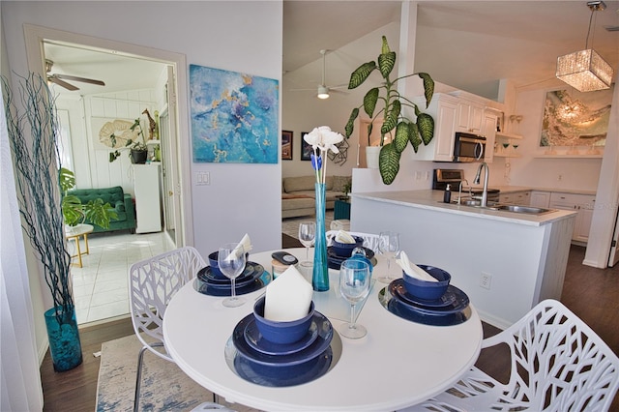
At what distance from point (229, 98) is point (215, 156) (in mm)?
510

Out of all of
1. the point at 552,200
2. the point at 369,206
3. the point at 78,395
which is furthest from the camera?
the point at 552,200

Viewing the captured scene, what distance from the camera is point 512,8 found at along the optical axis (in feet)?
9.18

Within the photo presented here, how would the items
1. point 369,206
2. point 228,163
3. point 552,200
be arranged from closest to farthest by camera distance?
point 228,163 < point 369,206 < point 552,200

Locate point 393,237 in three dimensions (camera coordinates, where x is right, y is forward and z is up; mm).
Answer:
(372, 1302, -140)

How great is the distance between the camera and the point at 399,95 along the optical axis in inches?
125

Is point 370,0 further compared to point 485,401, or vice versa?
point 370,0

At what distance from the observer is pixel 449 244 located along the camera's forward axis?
2.49 m

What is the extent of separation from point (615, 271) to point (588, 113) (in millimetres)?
2475

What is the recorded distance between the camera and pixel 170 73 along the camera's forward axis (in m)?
2.36

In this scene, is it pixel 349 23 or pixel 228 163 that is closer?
pixel 228 163

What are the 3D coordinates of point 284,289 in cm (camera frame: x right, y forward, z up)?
(-7, 87, -25)

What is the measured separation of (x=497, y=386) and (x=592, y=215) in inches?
161

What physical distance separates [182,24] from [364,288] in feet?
7.88

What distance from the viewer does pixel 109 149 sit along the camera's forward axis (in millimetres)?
5215

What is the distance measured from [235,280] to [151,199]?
432cm

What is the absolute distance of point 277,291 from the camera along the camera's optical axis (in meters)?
0.87

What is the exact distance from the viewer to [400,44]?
3137mm

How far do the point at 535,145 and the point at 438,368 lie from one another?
577 centimetres

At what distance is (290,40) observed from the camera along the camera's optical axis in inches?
143

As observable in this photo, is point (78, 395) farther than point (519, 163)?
No

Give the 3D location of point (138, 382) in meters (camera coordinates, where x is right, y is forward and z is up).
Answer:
(-0.71, 1.21, -0.73)

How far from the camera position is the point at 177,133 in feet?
7.69
